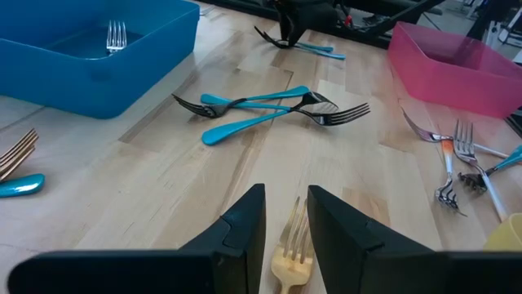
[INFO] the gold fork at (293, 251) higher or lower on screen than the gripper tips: Lower.
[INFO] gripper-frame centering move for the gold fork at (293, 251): 1.1 cm right; 8.0 cm down.
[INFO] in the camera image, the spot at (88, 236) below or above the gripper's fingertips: Below.
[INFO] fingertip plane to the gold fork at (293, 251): 5.9 cm.
